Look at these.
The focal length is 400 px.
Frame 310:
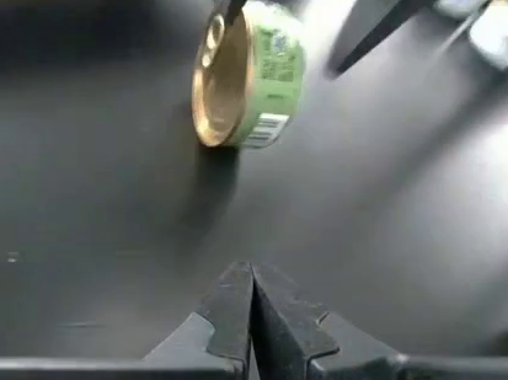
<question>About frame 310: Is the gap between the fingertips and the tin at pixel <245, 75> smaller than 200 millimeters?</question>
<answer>Yes.</answer>
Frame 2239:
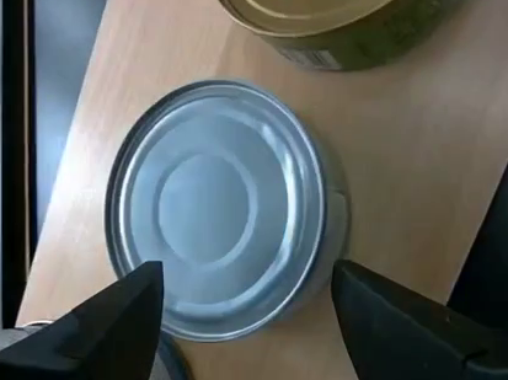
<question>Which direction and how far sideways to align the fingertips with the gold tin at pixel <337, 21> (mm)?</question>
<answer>About 24 millimeters to the right, I think.</answer>
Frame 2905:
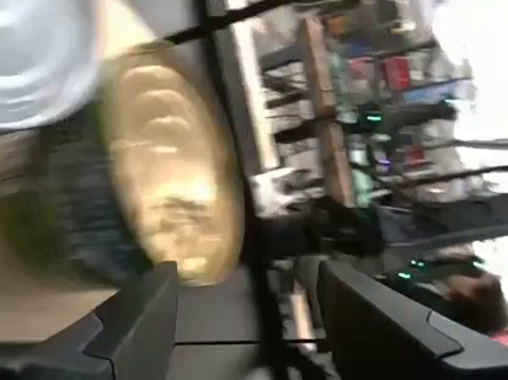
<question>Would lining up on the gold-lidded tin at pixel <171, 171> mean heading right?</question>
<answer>No.</answer>
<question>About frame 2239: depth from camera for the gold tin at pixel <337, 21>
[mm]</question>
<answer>That's 113 millimeters.</answer>
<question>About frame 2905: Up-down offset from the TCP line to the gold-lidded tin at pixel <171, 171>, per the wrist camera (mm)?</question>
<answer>Estimate: 24 millimeters up.</answer>
